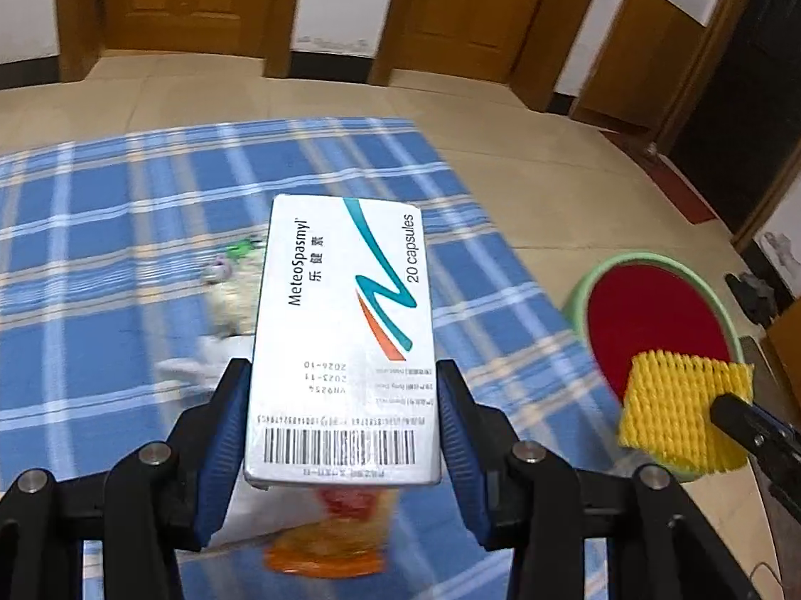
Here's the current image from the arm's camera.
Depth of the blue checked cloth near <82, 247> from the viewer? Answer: About 264 mm.
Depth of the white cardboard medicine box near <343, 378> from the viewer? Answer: About 109 mm.
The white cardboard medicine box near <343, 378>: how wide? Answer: About 48 mm.
